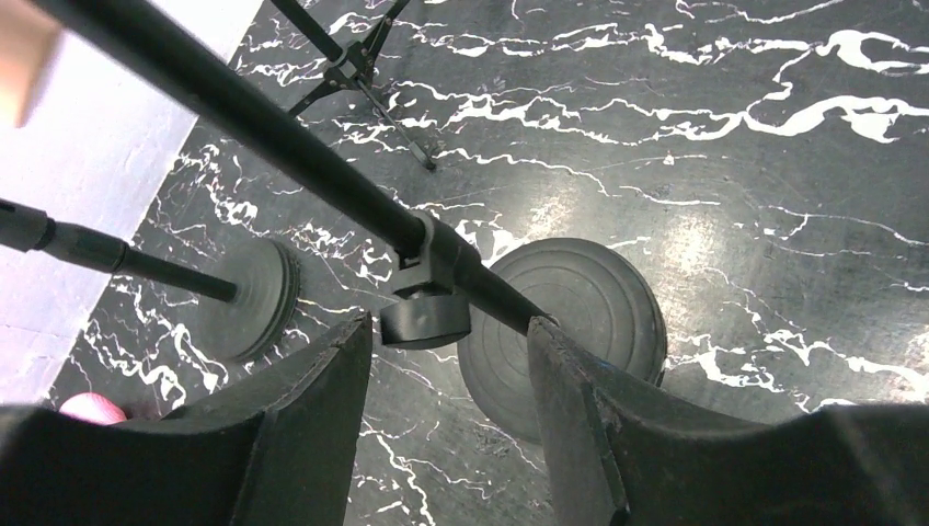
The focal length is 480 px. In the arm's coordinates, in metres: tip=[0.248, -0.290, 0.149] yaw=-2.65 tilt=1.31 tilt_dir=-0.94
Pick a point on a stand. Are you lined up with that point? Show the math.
Stand: at (350, 70)
Spot straight below the gripper: (448, 323)
Gap right in the image: about -0.142 m
Gap up in the image: about 0.252 m
Image right, in the arm's axes = (cos(yaw), sin(yaw)) = (cos(-2.65), sin(-2.65)) = (-0.882, -0.472)
Image up, in the arm's axes = (-sin(yaw), cos(yaw)) = (0.472, -0.882)
Move = gap right * image right + gap up * image up = -0.142 * (-0.882, -0.472) + 0.252 * (0.472, -0.882) = (0.244, -0.155) m
Target = tip + move = (0.248, -0.290) + (0.244, -0.155) = (0.492, -0.445) m
Distance to move = sqrt(0.244^2 + (-0.155)^2) = 0.289 m
Lined up (within 0.02 m)? 0.289 >= 0.02, so no
